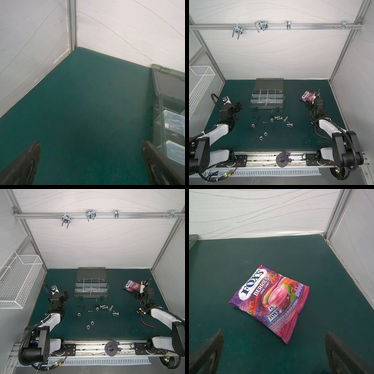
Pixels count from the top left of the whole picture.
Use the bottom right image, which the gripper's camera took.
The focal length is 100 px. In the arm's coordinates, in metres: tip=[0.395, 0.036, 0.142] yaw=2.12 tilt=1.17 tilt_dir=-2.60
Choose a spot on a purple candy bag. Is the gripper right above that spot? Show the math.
Purple candy bag: pixel (270, 301)
Going straight down, the gripper lands at: (271, 355)
Gap right in the image ≈ -0.003 m
Gap up in the image ≈ 0.089 m
Image right, in the arm's axes = (cos(yaw), sin(yaw)) = (cos(2.12), sin(2.12)) = (-0.522, 0.853)
Image up, in the arm's axes = (-sin(yaw), cos(yaw)) = (-0.853, -0.522)
Move = gap right × image right + gap up × image up = -0.003 × (-0.522, 0.853) + 0.089 × (-0.853, -0.522) = (-0.074, -0.049) m
New position = tip + move = (0.395, 0.036) + (-0.074, -0.049) = (0.321, -0.013) m
Distance to move = √((-0.074)² + (-0.049)²) = 0.089 m
Lined up (within 0.02 m)? 0.089 ≥ 0.02, so no
